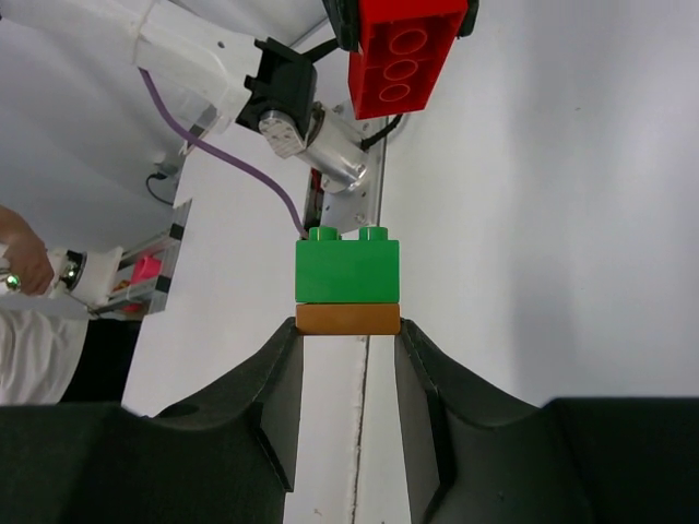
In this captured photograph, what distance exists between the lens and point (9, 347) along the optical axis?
2.945 ft

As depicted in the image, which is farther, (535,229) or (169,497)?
(535,229)

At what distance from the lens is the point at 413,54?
150 mm

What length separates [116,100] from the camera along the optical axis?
1.02 metres

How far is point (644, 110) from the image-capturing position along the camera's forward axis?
12.32 inches

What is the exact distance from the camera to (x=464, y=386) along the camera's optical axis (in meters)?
0.09

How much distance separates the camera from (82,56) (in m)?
0.91

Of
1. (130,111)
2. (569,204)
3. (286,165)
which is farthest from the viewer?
(130,111)

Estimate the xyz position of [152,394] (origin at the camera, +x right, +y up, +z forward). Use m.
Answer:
(-0.343, -0.213, 0.714)

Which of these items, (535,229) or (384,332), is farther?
(535,229)

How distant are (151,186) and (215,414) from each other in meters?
1.40

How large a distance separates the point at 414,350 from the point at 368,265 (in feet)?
0.10

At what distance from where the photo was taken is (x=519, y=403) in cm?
7.8

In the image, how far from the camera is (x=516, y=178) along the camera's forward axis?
1.216ft

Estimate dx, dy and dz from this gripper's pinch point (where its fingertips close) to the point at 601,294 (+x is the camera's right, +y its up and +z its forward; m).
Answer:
(0.171, 0.003, 0.145)

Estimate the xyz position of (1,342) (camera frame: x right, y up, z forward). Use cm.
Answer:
(-74.8, -15.8, 89.4)

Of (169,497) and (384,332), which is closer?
(169,497)

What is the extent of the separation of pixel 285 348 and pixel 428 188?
1.157ft

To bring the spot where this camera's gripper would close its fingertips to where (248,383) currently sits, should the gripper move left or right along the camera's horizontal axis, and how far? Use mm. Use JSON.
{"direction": "left", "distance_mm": 20}

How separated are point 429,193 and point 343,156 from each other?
11.7cm

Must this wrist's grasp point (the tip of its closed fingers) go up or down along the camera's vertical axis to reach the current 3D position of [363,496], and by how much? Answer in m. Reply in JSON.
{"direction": "down", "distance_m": 0.179}

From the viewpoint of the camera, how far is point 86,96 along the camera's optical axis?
101.4cm

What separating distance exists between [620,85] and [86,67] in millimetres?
1043

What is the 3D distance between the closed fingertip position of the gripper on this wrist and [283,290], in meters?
0.41

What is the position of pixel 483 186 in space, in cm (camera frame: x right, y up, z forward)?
(11.5, 7.4, 39.2)

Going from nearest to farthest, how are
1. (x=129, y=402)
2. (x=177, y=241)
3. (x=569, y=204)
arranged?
(x=569, y=204), (x=129, y=402), (x=177, y=241)
